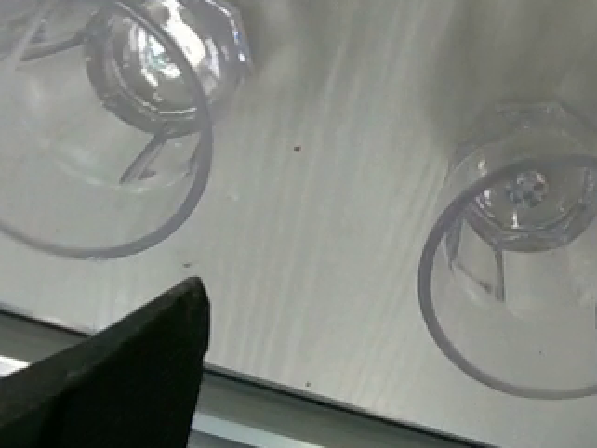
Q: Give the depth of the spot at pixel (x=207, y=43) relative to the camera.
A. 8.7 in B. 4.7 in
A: A
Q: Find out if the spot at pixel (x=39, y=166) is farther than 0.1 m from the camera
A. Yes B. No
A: A
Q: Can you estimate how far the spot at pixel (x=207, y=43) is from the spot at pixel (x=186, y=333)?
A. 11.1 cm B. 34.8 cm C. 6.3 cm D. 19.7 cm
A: A
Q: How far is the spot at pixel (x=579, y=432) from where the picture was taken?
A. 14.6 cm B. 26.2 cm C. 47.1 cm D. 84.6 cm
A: B
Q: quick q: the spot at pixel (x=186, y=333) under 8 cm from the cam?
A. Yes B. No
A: B
